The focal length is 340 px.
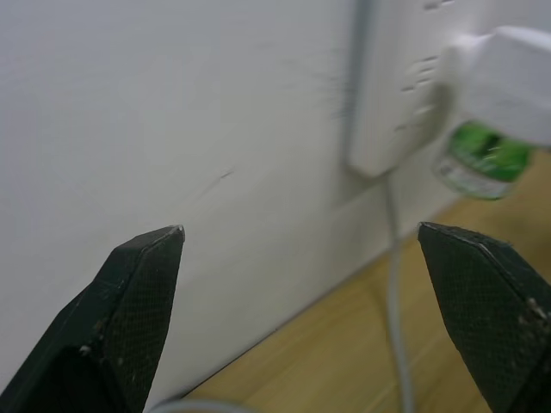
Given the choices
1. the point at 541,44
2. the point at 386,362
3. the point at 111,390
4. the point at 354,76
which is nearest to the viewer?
the point at 111,390

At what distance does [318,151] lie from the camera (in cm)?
22.1

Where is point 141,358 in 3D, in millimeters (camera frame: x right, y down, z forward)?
(-27, 31, 69)

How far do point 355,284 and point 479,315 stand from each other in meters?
0.28

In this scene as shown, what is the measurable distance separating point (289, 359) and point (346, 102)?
0.22m

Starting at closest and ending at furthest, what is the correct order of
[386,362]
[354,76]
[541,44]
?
[541,44]
[354,76]
[386,362]

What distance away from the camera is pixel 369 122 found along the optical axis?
19.3 centimetres

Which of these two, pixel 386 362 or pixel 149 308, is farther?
pixel 386 362

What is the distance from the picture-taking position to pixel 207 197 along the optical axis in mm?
183

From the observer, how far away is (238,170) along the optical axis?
0.617ft

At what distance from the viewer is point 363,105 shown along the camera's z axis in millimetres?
188

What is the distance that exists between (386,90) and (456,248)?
0.13 m

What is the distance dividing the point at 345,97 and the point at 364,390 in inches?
9.16

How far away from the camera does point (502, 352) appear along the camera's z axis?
0.07m

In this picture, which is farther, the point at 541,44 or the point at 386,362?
the point at 386,362

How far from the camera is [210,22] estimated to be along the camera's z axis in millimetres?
137

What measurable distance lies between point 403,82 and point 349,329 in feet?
0.74

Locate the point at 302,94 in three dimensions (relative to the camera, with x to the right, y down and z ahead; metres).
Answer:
(0.016, -0.062, 0.187)

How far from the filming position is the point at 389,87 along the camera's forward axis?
0.18m

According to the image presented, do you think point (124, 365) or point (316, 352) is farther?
point (316, 352)

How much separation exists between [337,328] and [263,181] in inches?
7.23

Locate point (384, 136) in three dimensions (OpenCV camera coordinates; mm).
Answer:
(68, -43, 208)

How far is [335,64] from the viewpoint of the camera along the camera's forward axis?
190 millimetres
